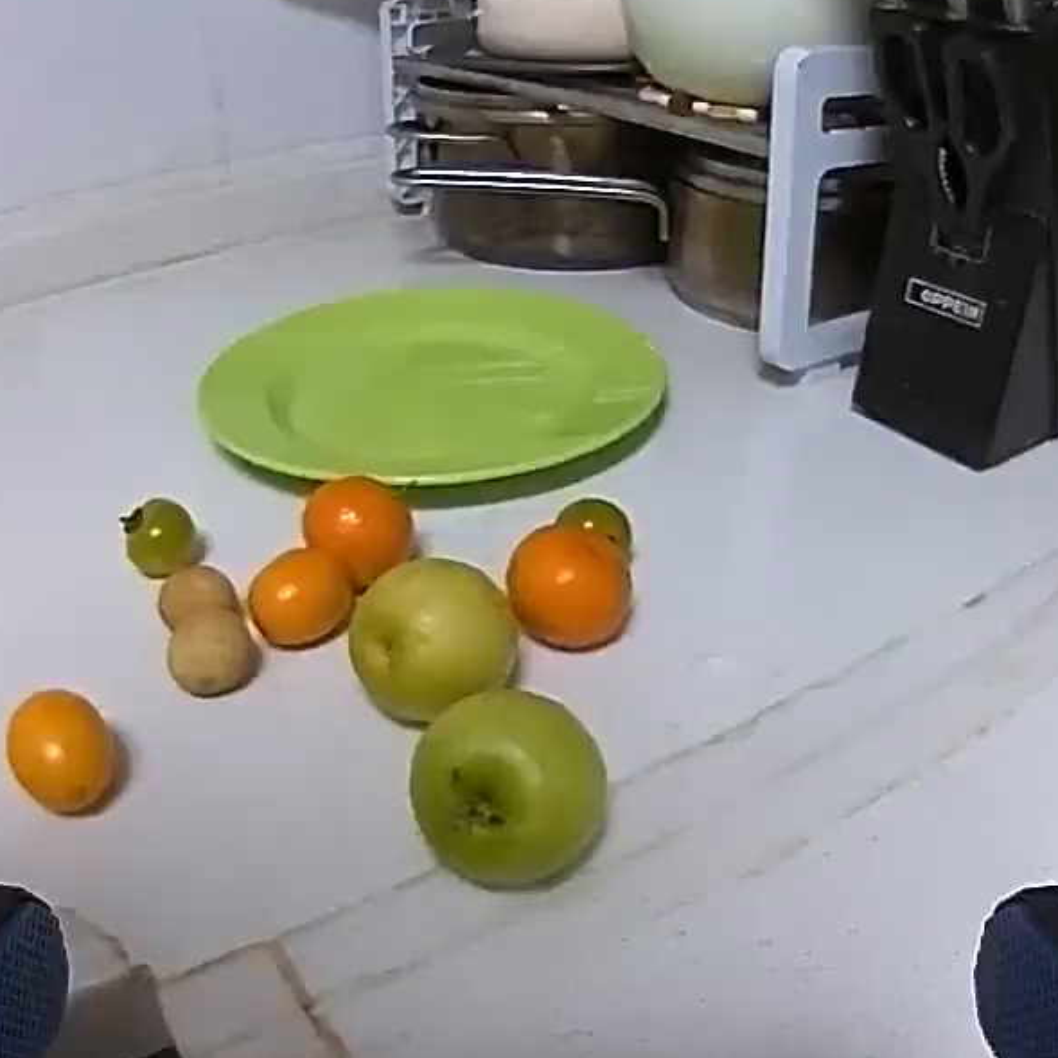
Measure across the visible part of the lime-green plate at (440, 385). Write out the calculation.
Real size ≈ 22.2 cm
Opposite edges: (200, 387), (665, 387)
Size in pixels = 665 - 200 = 465 px
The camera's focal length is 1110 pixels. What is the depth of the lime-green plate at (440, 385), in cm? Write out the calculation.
Distance from the camera = focal length · real size / size in pixels = 1110 · 22.2 / 465 = 53.0 cm
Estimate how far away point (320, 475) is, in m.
0.441
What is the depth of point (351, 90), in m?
0.771
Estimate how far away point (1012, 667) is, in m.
0.358
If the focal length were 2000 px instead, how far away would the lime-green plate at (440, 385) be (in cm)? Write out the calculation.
Distance from the camera = focal length · real size / size in pixels = 2000 · 22.2 / 465 = 95.5 cm
